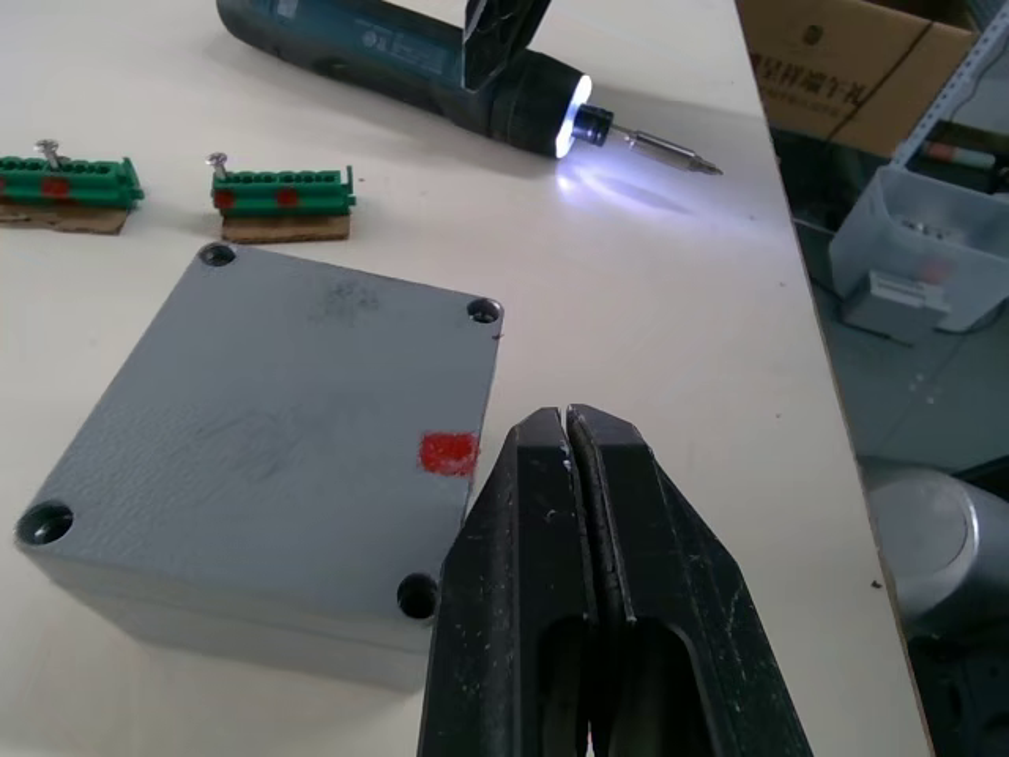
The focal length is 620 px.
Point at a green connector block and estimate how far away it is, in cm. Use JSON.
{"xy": [243, 193], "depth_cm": 21.3}
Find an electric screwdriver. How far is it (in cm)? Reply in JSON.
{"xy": [475, 74], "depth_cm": 24.0}
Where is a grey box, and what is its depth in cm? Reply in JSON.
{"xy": [257, 495], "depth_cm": 10.9}
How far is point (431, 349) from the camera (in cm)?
13.5
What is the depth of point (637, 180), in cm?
27.7
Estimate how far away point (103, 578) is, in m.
0.100
